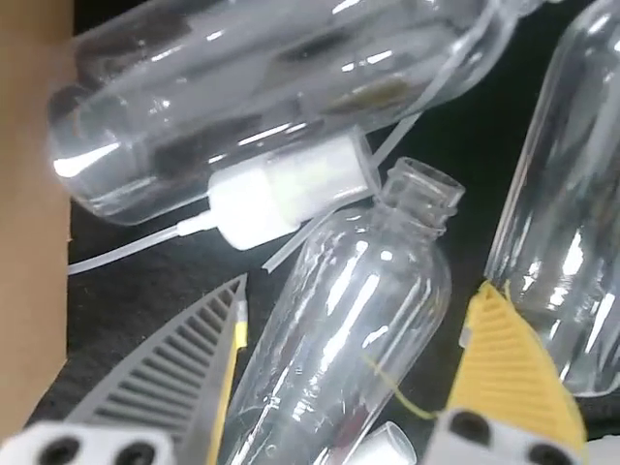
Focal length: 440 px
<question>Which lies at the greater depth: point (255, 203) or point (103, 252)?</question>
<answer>point (103, 252)</answer>
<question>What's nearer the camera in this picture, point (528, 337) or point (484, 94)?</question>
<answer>point (528, 337)</answer>
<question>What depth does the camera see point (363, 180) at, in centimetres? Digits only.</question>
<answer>11.2</answer>
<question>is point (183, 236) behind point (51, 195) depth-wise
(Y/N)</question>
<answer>Y</answer>
